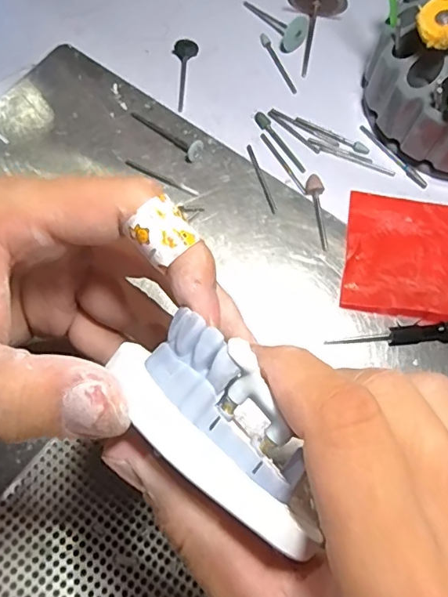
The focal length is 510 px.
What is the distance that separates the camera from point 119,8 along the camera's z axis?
1.000 feet

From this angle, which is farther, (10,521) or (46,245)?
(10,521)

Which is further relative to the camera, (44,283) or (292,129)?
(292,129)

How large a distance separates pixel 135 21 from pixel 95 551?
283 mm

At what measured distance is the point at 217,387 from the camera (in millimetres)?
138

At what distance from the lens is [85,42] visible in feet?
0.966

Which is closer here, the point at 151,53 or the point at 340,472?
the point at 340,472

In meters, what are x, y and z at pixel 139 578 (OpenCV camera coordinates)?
(-0.033, 0.108, 0.213)

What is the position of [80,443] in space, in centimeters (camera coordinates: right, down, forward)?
(-6.1, 6.1, 23.0)

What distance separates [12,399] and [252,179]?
7.14 inches

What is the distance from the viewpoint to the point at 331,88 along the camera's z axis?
0.288 m

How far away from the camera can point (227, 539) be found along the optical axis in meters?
0.137

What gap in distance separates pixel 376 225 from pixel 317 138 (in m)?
0.060

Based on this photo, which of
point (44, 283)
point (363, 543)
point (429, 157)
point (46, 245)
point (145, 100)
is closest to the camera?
point (363, 543)

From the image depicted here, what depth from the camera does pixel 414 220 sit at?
0.266 m

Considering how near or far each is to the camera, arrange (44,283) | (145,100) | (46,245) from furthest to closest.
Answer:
(145,100)
(44,283)
(46,245)

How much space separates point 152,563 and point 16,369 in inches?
4.92

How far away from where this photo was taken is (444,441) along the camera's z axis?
12.7 cm

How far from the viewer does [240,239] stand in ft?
0.860

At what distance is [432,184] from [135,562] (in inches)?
9.07

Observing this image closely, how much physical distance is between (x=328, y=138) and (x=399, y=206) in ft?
0.180

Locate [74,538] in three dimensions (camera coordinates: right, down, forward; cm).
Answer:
(-5.9, 9.4, 21.5)

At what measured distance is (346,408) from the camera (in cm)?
12.1
